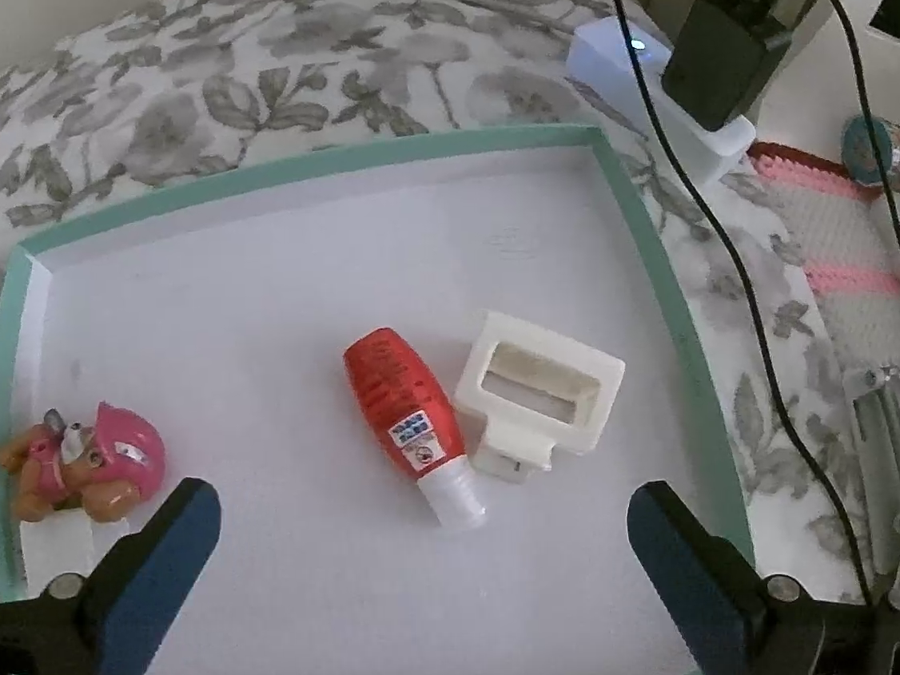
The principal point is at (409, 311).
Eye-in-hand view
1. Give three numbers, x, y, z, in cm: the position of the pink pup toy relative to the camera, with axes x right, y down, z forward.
-11.5, 4.3, 13.9
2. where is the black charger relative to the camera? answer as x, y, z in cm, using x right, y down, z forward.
13.8, -12.9, 16.6
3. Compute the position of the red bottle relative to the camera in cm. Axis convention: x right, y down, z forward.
-0.5, 2.3, 16.1
